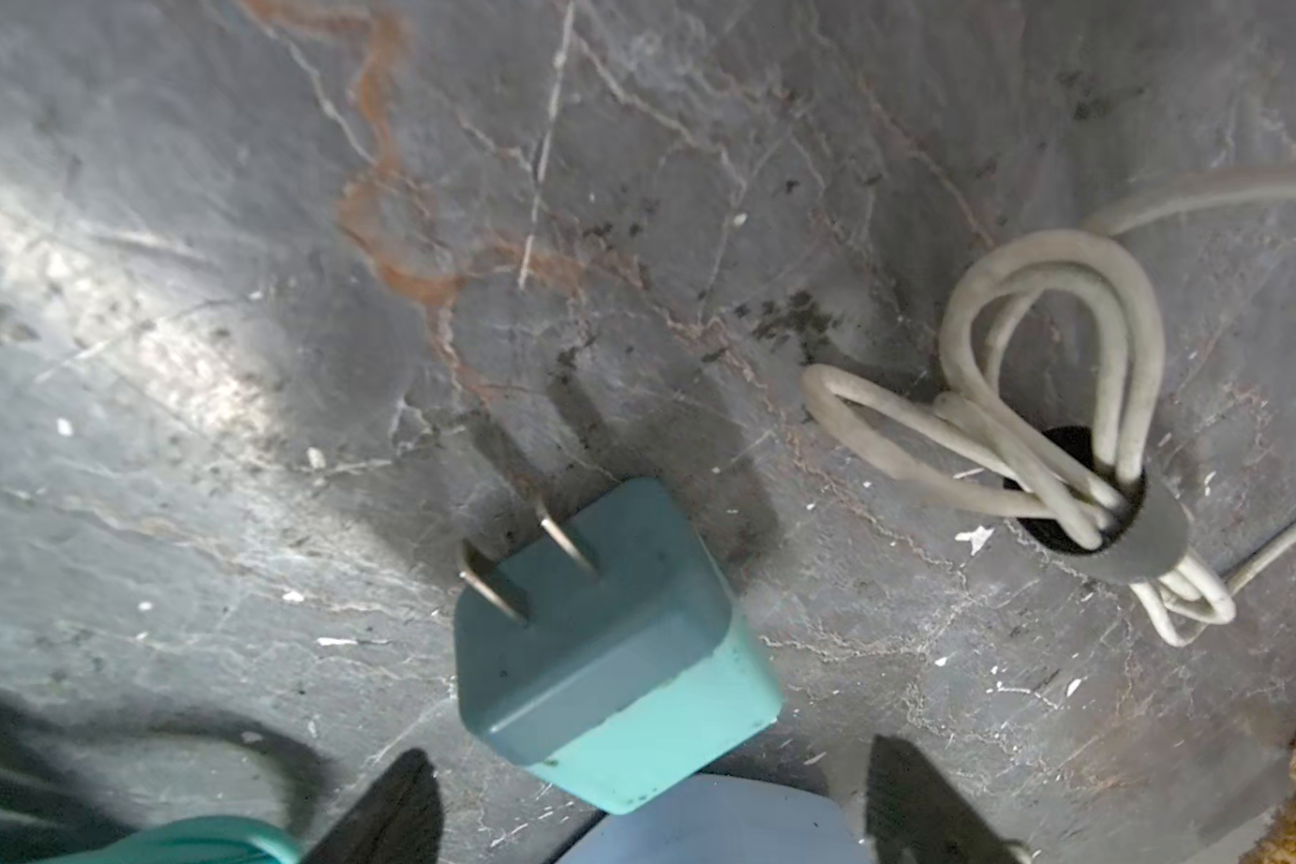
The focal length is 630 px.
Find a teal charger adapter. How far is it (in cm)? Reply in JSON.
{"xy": [603, 648], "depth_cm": 8.8}
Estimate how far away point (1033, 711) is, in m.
0.216
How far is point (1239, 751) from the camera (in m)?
0.331
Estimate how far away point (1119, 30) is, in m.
0.092
